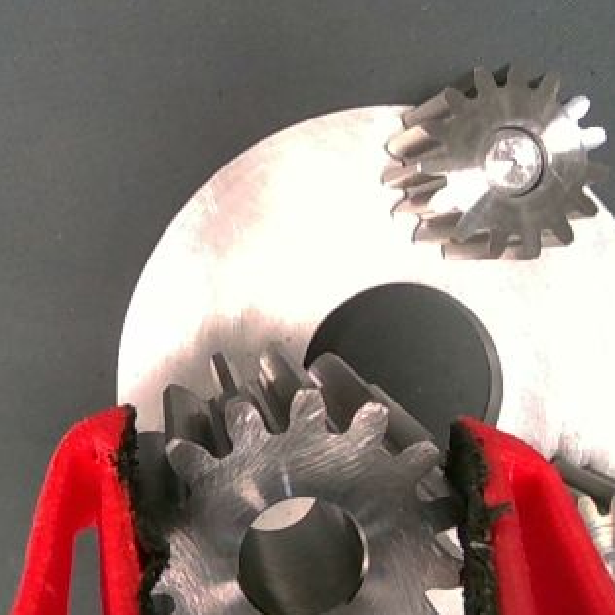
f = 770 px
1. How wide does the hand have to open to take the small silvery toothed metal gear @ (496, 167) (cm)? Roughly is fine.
4 cm
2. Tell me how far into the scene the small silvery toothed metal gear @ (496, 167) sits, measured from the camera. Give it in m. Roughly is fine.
0.16 m
